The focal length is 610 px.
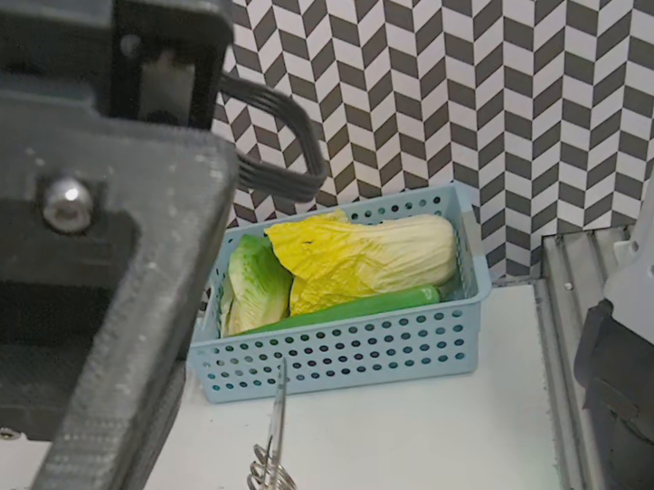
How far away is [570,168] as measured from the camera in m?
0.677

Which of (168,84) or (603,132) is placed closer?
(168,84)

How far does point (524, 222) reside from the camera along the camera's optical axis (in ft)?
2.315

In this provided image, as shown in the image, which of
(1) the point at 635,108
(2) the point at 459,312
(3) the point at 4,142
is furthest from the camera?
(1) the point at 635,108

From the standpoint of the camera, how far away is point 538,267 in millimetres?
722

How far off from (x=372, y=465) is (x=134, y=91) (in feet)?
1.483

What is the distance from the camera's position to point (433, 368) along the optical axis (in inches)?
22.56

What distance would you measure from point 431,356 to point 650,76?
0.972 ft

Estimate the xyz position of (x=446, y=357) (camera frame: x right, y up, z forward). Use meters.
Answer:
(0.102, -0.097, 0.568)

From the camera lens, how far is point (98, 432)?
81 millimetres

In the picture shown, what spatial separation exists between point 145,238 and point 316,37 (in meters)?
0.563

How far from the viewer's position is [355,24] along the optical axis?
0.621 m

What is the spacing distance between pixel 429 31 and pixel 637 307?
1.092 feet

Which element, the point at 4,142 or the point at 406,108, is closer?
the point at 4,142

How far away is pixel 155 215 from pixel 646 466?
416mm

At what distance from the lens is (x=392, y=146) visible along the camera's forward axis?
67.4cm

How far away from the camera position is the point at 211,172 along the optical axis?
97 mm

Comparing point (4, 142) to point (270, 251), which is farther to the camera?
point (270, 251)

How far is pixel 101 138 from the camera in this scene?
0.304 ft

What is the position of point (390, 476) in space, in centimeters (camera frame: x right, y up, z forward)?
(5.0, -17.8, 49.5)

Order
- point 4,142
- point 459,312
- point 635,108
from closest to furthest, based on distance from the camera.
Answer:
point 4,142 < point 459,312 < point 635,108

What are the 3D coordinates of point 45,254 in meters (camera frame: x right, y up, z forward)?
(-0.046, -0.001, 0.094)

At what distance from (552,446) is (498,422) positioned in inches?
1.65
